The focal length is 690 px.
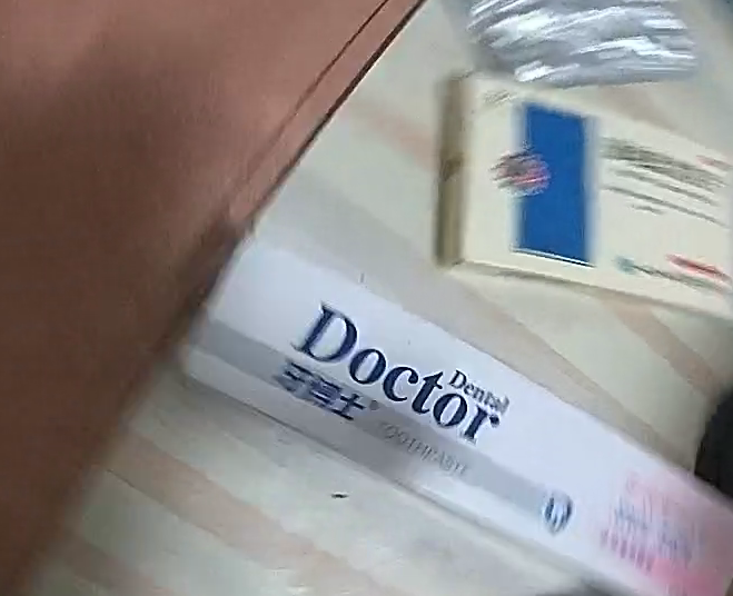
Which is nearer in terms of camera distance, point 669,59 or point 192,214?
point 192,214

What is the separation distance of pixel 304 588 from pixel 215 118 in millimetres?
174

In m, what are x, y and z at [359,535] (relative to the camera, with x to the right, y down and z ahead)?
(-0.002, 0.082, 0.229)

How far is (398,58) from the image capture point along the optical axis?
267 mm

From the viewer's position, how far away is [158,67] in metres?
0.247

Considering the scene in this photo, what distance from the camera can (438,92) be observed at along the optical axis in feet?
0.879

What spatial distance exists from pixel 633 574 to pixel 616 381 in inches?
3.08

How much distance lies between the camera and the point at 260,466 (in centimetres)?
22.7

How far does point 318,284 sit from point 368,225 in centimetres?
3.0

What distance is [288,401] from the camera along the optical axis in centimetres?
23.2

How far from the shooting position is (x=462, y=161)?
0.261 m

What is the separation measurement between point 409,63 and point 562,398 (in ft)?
0.475

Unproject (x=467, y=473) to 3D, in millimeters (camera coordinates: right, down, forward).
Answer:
(37, 62, 239)

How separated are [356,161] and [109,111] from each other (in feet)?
0.310

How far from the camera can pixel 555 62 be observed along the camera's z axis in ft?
0.923

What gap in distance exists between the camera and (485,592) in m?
0.234

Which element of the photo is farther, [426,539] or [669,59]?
[669,59]

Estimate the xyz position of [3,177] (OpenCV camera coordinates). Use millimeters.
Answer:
(-132, -51, 228)

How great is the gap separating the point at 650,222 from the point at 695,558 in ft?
0.470

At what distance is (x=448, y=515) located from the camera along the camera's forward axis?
0.236 meters

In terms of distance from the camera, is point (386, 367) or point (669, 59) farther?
point (669, 59)
